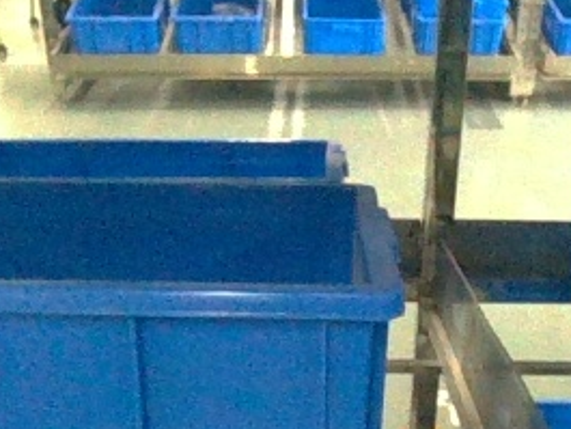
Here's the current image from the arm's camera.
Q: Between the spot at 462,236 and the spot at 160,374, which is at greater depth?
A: the spot at 462,236
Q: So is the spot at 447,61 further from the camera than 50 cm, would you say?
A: yes
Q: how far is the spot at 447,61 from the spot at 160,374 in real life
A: approximately 67.6 cm
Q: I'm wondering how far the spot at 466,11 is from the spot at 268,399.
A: approximately 67.7 cm
